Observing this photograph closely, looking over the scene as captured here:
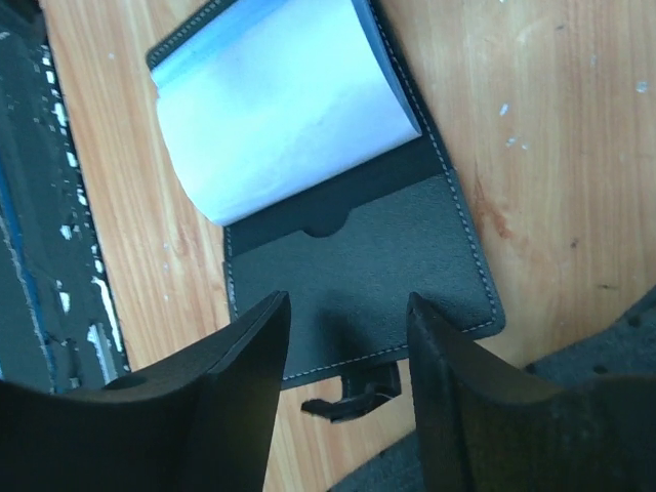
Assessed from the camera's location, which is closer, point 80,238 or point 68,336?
point 80,238

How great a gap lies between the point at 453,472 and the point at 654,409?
4.9 cm

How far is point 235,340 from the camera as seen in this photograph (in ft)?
0.331

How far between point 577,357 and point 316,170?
111mm

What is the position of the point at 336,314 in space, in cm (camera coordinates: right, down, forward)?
(0.4, 2.5, 16.5)

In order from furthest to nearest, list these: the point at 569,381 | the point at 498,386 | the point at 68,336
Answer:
the point at 68,336, the point at 569,381, the point at 498,386

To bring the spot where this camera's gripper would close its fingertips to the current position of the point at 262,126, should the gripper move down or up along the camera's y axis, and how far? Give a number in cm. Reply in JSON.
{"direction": "up", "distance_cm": 6.2}

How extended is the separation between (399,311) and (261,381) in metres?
0.060

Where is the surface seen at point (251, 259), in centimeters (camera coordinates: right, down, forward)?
(-3.1, 0.6, 18.6)

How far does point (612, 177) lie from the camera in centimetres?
13.4

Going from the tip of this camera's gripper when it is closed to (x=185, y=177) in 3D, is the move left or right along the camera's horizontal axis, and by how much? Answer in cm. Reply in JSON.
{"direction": "left", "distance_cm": 6.2}

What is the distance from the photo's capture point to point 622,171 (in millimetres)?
133

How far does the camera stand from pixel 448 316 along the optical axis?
0.478 ft

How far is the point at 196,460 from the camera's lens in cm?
7.1

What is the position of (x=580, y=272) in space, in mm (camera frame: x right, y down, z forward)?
(87, 9, 145)

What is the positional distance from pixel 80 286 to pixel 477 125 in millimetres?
233

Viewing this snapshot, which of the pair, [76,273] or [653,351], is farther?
[76,273]

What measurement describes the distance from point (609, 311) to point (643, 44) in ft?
0.280

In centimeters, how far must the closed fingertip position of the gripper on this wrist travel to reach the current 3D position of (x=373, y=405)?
4.0

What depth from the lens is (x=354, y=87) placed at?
0.143 meters

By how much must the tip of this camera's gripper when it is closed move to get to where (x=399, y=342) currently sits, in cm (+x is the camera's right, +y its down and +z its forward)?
(1.9, 1.5, 0.4)

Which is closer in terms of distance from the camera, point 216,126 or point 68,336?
point 216,126

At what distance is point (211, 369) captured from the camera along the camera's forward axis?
8.3 centimetres

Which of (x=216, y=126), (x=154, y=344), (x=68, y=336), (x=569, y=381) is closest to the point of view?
(x=569, y=381)

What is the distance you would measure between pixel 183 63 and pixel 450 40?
0.344 ft

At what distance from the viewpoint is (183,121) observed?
6.95 inches

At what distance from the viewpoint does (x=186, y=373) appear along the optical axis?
0.082 m
